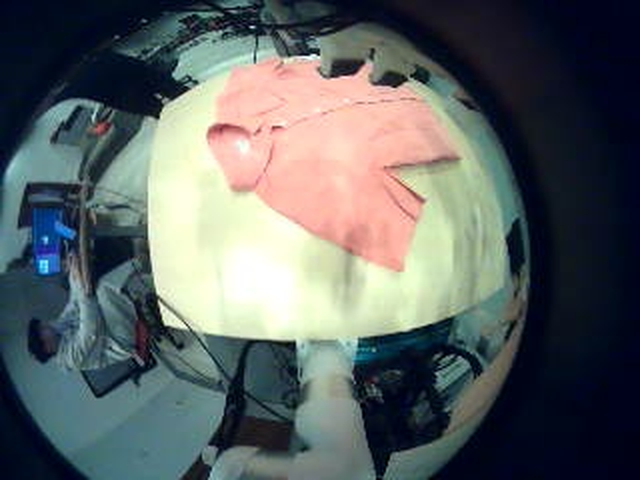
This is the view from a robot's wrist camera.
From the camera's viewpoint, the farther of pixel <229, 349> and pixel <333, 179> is pixel <229, 349>.
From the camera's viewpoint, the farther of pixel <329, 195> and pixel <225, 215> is pixel <225, 215>.
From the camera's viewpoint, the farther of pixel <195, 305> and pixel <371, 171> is pixel <195, 305>.
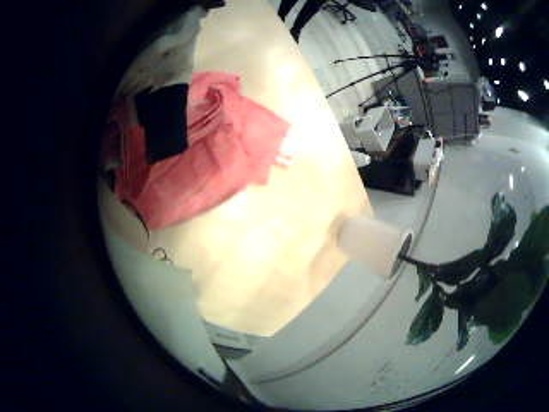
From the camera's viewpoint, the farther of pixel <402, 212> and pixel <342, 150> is pixel <402, 212>.
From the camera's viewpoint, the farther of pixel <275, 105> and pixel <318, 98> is pixel <318, 98>.
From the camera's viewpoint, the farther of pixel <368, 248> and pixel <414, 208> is pixel <414, 208>.
